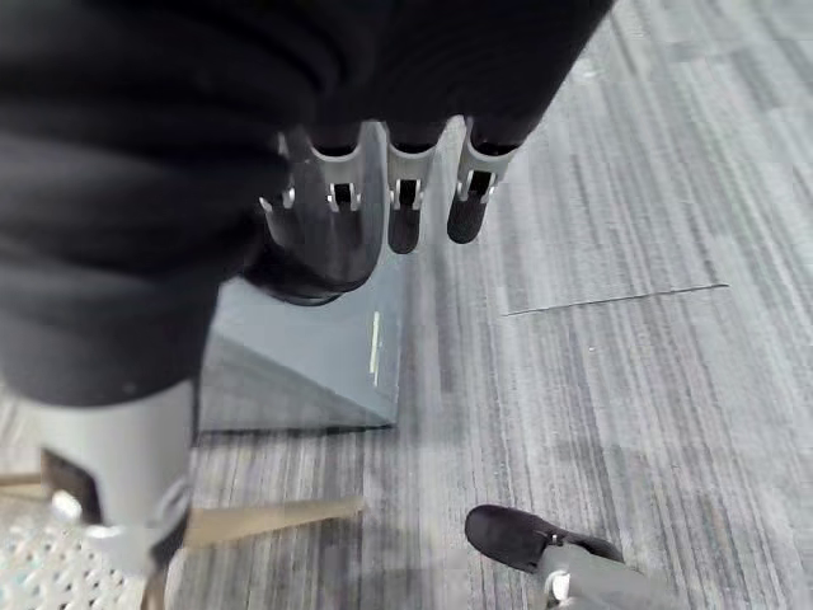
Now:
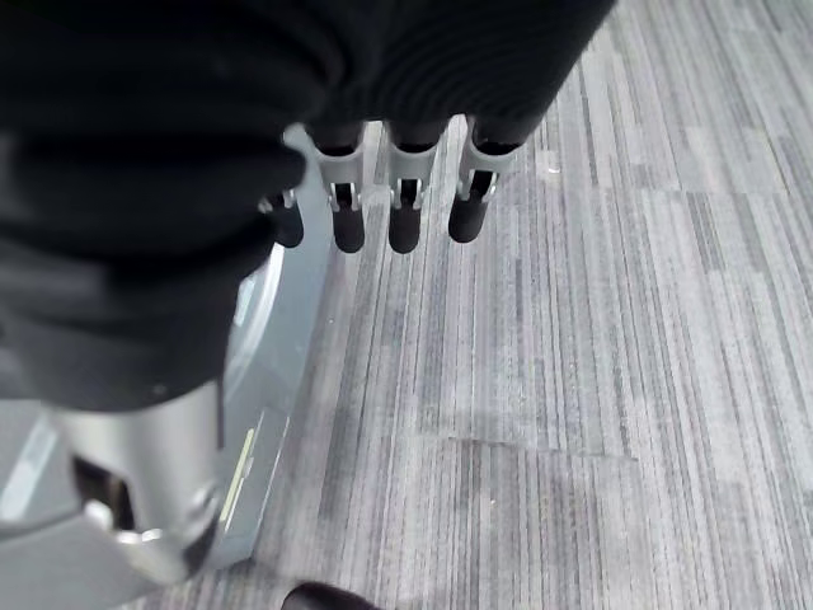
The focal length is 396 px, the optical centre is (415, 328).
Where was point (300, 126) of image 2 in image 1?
on the gripper
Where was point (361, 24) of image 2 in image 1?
on the gripper
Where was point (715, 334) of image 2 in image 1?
on the gripper
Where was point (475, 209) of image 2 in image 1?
on the gripper
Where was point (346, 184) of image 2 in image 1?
on the gripper
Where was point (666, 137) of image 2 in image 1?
on the gripper
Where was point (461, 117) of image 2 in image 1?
on the gripper
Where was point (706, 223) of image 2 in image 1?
on the gripper
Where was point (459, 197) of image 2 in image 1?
on the gripper
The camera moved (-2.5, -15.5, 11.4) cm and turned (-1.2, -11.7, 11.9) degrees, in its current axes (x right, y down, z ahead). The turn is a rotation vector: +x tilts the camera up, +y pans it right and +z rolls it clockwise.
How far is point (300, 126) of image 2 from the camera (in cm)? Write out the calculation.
Same point in image 1: it moves with the camera, so can't triangulate
Estimated depth: about 9.1 cm
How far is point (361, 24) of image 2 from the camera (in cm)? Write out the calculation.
Same point in image 1: it moves with the camera, so can't triangulate
Estimated depth: about 6.2 cm
